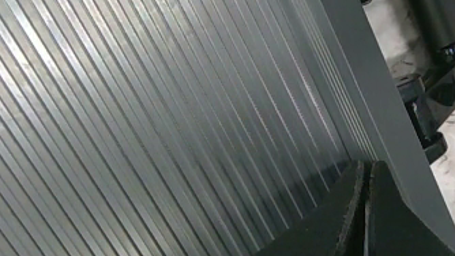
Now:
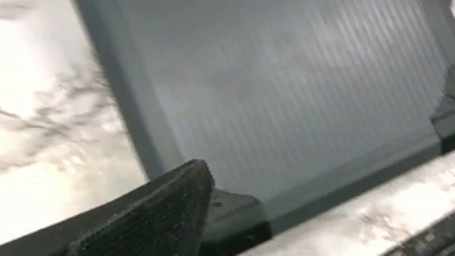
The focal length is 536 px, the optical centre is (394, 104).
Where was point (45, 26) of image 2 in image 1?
out of view
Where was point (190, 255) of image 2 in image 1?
on the gripper
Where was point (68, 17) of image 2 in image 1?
out of view
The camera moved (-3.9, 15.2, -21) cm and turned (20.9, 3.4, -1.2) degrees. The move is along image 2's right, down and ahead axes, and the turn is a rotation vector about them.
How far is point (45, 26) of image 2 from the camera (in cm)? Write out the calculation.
Match in image 1: out of view, so can't triangulate
Depth by eye ≈ 35.9 cm
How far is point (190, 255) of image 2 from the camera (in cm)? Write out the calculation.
Match in image 1: it moves with the camera, so can't triangulate
Depth by eye ≈ 13.4 cm
